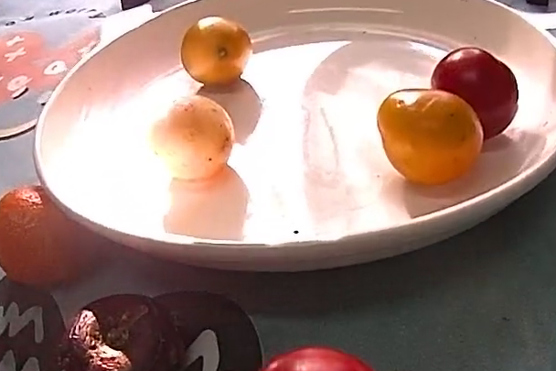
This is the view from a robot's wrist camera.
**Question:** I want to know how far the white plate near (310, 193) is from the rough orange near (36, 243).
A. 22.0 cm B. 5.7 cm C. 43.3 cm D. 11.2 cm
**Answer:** D

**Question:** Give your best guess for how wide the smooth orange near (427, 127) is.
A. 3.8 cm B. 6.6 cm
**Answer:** A

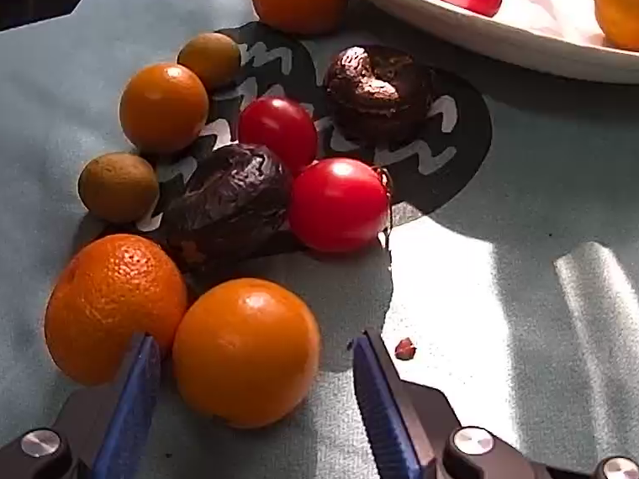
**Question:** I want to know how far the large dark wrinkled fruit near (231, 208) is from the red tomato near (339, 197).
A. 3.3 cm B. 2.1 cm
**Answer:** A

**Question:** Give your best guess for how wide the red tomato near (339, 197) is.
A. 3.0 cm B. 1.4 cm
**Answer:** A

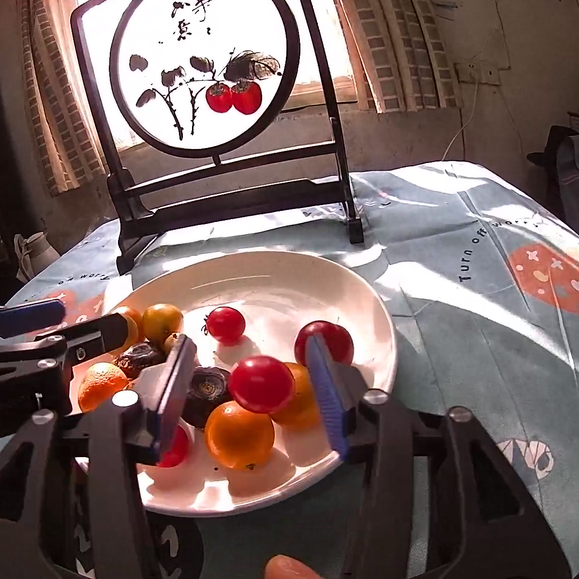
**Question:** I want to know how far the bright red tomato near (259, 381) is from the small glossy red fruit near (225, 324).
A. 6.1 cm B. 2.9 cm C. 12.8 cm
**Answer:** C

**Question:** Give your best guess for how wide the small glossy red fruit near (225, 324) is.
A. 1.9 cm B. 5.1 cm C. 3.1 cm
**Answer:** C

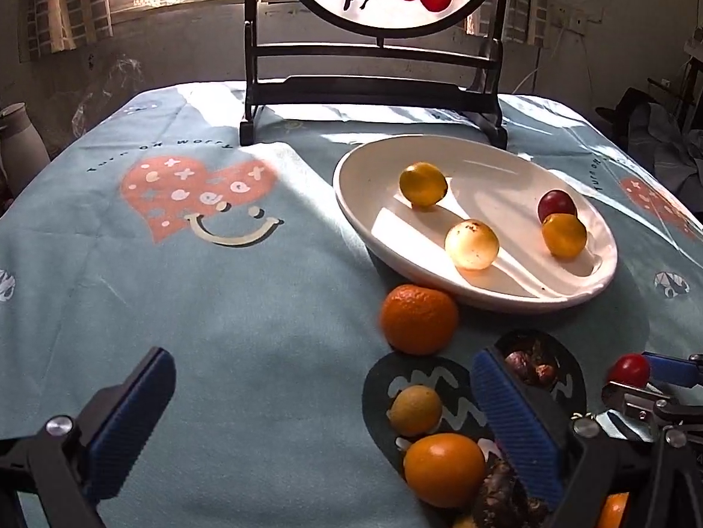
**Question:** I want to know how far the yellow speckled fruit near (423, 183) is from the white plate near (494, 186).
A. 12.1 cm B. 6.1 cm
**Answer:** A

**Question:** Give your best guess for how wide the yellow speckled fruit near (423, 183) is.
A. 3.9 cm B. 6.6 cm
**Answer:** A

